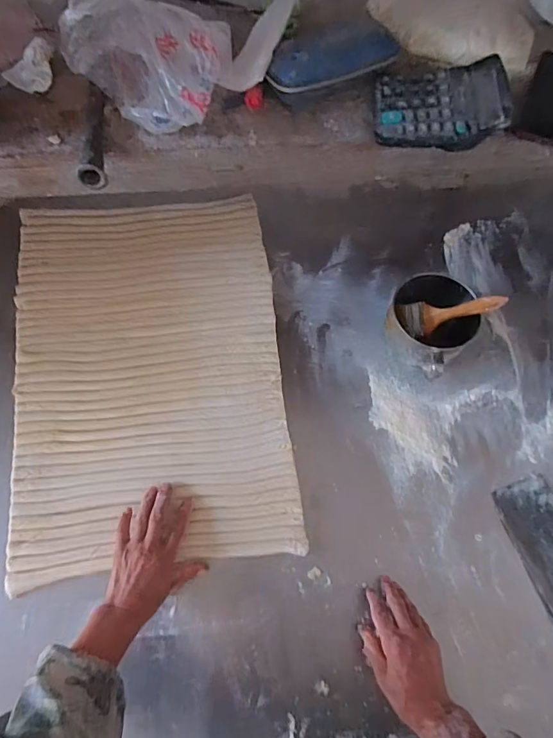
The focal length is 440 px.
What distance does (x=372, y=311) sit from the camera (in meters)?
0.82

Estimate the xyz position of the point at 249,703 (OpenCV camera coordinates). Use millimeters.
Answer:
(-36, 450, 596)

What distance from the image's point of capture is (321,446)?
73.1 centimetres

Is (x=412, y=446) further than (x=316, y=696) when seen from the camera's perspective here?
Yes

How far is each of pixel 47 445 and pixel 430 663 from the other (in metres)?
0.62

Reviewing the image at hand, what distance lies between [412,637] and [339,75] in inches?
27.08

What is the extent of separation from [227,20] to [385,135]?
11.69 inches

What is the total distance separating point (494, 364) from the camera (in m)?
0.78

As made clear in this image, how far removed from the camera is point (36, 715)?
41.7cm

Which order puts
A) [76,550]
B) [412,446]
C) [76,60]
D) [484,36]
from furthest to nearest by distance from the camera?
[412,446]
[76,550]
[484,36]
[76,60]

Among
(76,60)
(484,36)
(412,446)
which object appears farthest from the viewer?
(412,446)

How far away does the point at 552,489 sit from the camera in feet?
2.32

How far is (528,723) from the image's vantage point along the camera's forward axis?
592mm

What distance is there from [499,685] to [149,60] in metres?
0.91

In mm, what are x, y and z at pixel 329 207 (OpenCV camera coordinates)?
(113, -343, 940)

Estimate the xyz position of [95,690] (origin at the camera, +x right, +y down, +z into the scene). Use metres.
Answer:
(-0.188, 0.334, 0.459)

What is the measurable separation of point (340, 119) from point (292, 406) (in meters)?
0.43

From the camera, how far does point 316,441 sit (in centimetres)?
73.4

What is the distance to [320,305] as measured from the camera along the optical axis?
83.1cm

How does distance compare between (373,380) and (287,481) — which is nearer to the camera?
(287,481)

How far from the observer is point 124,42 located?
0.49 m

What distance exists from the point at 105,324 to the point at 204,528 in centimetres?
40.3
